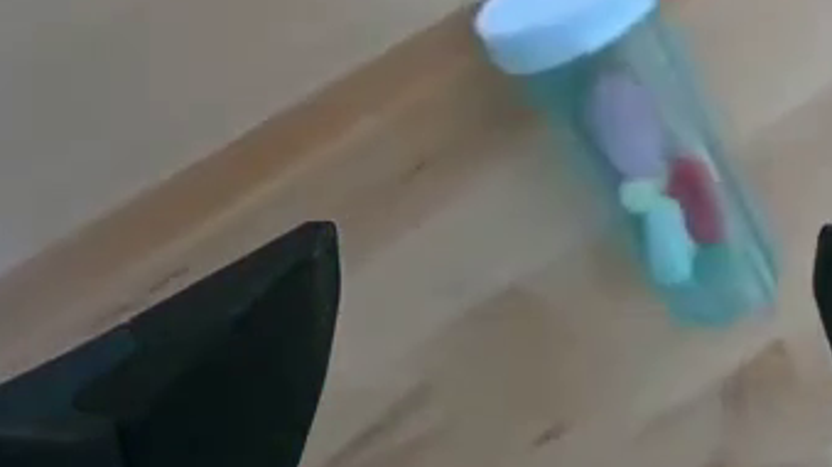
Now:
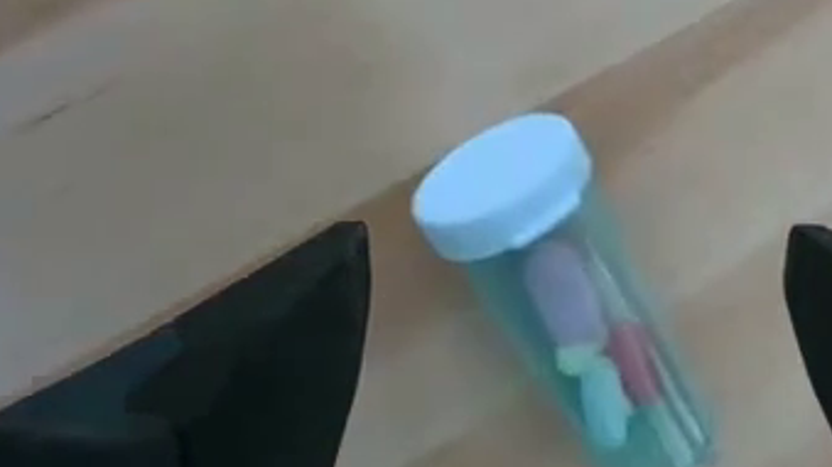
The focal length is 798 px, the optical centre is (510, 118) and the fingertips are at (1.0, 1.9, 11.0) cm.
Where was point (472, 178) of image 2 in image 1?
out of view
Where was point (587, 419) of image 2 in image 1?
[652, 258]
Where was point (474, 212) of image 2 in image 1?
[539, 25]
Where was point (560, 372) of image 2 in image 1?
[625, 208]
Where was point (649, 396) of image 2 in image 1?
[713, 237]
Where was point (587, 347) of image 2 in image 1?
[650, 184]
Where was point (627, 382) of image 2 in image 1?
[690, 222]
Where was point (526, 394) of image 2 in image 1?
[595, 224]
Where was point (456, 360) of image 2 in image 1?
[524, 186]
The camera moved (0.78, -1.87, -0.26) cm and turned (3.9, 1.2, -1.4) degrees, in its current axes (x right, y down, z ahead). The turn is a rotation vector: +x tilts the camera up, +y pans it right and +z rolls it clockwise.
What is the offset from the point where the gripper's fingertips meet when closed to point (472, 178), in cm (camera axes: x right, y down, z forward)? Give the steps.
Match in image 1: out of view, so can't triangulate
Estimated depth ≈ 11.7 cm
Right of the camera = (x - centre x) × depth / focal length = (472 - 510) × 11.7 / 798 = -0.6 cm
Down from the camera = (y - centre y) × depth / focal length = (178 - 118) × 11.7 / 798 = 0.9 cm
Offset = (right, down, depth) - fingertips = (-0.6, 0.9, 11.7) - (1.0, 1.9, 11.0) = (-1.6, -1.0, 0.7) cm
Is that point where the fingertips would close? maybe
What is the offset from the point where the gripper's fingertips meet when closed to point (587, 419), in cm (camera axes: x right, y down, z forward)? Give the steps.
Match in image 1: (652, 258)
Lens distortion: small
With the camera's turn undone = (652, 258) rotated by (-3.9, -1.2, 1.4) degrees = (633, 317)
Disparity in y = 317 - 419 = -102 px
Pixels from centre = 317 - 118 = 199 px
Depth = (focal length × move down - pixels from centre × move ahead) / disparity = (798 × (-1.87) - 199 × (-0.26)) / (-102) = (-1492.26 - (-51.74)) / (-102) = -1440.52 / (-102) = 14.1 cm
Right of the camera = (x - centre x) × depth / focal length = (587 - 510) × 14.1 / 798 = 1.4 cm
Down from the camera = (y - centre y) × depth / focal length = (419 - 118) × 14.1 / 798 = 5.3 cm
Offset = (right, down, depth) - fingertips = (1.4, 5.3, 14.1) - (1.0, 1.9, 11.0) = (0.4, 3.4, 3.1) cm
Is that point where the fingertips would close? no
